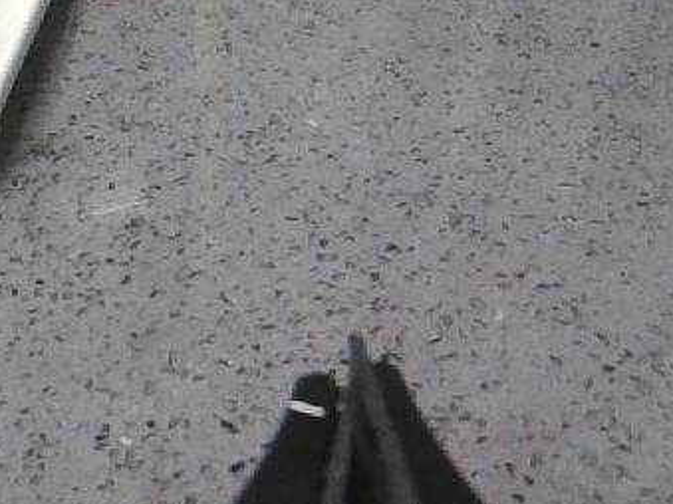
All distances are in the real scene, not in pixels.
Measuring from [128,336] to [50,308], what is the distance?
0.017 m

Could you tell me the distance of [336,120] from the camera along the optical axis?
0.251m

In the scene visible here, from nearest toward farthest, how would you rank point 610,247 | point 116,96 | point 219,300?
1. point 219,300
2. point 610,247
3. point 116,96

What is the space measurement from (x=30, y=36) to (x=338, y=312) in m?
0.119

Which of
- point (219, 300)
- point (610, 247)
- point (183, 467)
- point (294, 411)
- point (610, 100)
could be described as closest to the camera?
point (294, 411)

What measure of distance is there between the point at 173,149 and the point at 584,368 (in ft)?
0.355

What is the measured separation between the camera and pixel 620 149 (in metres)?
0.252

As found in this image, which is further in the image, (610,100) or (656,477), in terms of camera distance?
(610,100)

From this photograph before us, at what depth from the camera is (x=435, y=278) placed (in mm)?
208

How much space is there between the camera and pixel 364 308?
19.9 cm

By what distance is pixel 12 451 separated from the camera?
0.543 feet

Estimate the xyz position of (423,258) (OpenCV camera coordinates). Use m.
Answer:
(0.019, 0.001, 0.212)

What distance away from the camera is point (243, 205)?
0.221 meters

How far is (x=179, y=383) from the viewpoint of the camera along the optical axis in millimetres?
180

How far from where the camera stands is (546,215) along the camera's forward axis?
0.228 m

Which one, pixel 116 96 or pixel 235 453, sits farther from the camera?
pixel 116 96

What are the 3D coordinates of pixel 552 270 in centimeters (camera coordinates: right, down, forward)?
(4.7, 0.4, 21.3)

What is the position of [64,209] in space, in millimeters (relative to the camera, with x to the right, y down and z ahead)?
(-60, -9, 214)

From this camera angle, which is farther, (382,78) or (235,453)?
(382,78)

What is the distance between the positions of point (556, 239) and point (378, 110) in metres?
0.063

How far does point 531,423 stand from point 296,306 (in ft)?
0.166

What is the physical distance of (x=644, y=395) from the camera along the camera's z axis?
0.615ft

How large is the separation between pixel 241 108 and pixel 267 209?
0.043m
